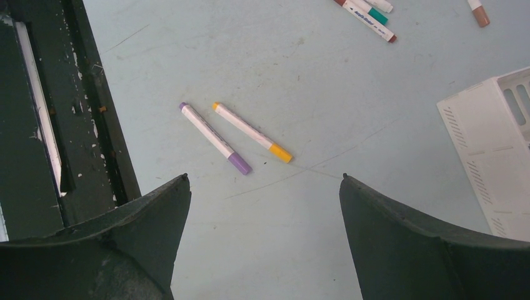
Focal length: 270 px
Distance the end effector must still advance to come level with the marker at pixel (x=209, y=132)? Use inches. 5.9 inches or so.
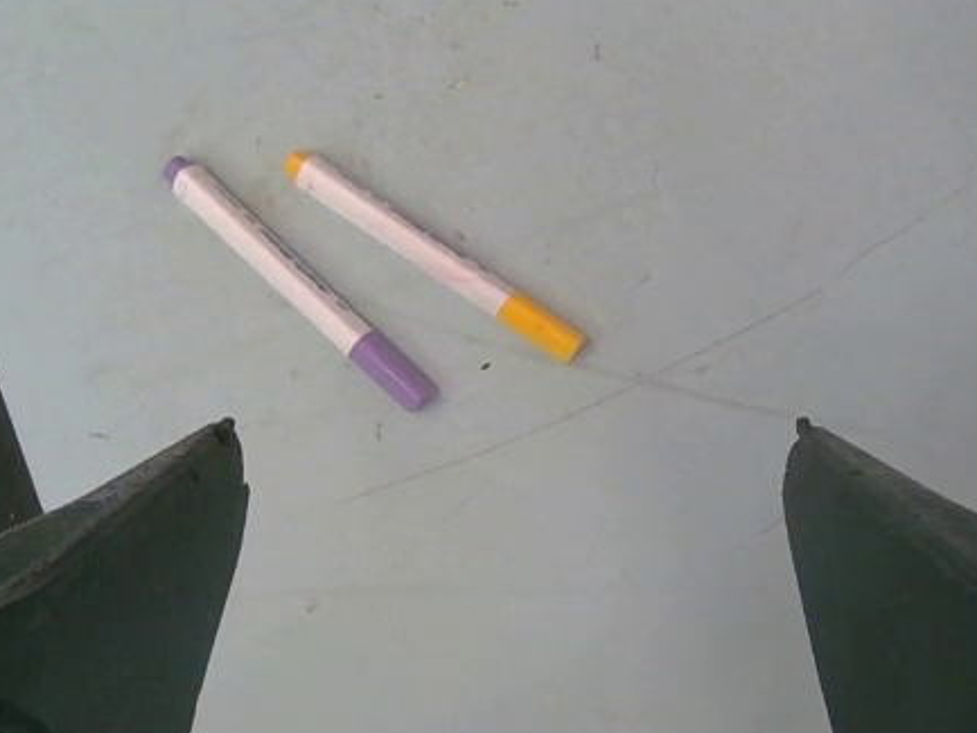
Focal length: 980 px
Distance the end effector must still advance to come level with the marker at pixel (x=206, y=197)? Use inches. 6.6 inches or so.
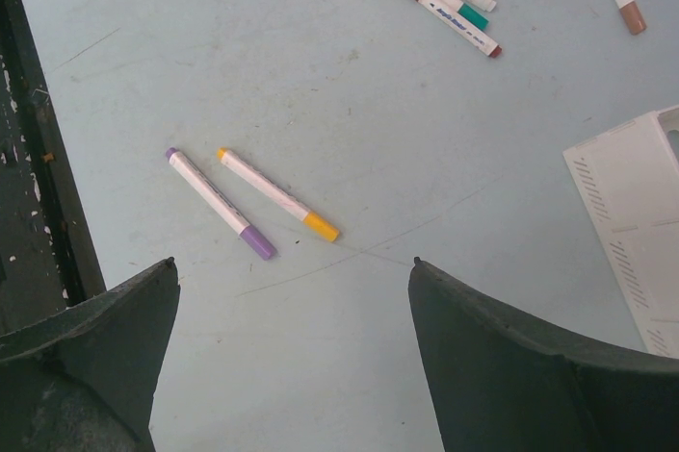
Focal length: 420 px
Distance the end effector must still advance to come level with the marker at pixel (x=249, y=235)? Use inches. 4.8 inches or so.
